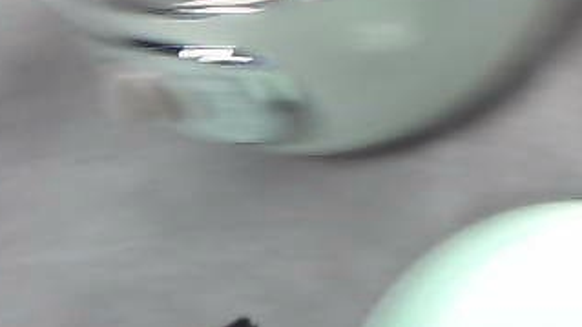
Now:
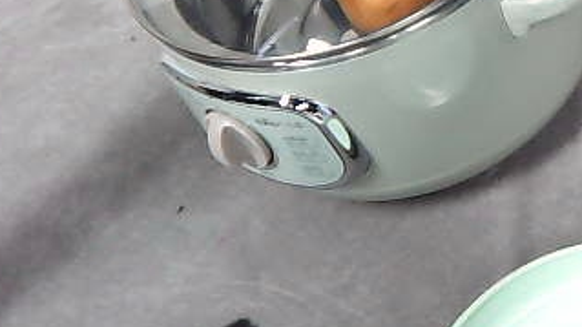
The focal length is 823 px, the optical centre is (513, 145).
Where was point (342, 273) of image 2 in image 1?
[273, 233]
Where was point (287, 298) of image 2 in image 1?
[212, 262]
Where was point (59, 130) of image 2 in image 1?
out of view
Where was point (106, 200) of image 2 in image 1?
[5, 148]
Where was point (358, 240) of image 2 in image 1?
[290, 197]
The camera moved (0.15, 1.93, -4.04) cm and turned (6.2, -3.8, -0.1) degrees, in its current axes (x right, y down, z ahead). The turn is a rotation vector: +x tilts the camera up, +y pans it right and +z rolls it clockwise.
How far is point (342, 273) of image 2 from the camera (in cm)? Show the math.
Same point in image 1: (273, 233)
Lens distortion: small
Corrected for the turn = (273, 233) rotated by (-6.2, 3.8, 0.1) degrees = (327, 322)
Parallax in y = 322 - 273 = 49 px
Pixels from centre = 322 - 145 = 177 px
Depth = (focal length × move down - pixels from centre × move ahead) / parallax = (823 × 1.93 - 177 × (-4.04)) / 49 = (1588.39 - (-715.08)) / 49 = 2303.47 / 49 = 47.0 cm
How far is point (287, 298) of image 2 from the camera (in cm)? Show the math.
Same point in image 1: (212, 262)
Lens distortion: small
Corrected for the turn = (212, 262) rotated by (-6.2, 3.8, 0.1) degrees = (267, 351)
Parallax in y = 351 - 298 = 53 px
Pixels from centre = 351 - 145 = 206 px
Depth = (focal length × move down - pixels from centre × move ahead) / parallax = (823 × 1.93 - 206 × (-4.04)) / 53 = (1588.39 - (-832.24)) / 53 = 2420.63 / 53 = 45.7 cm
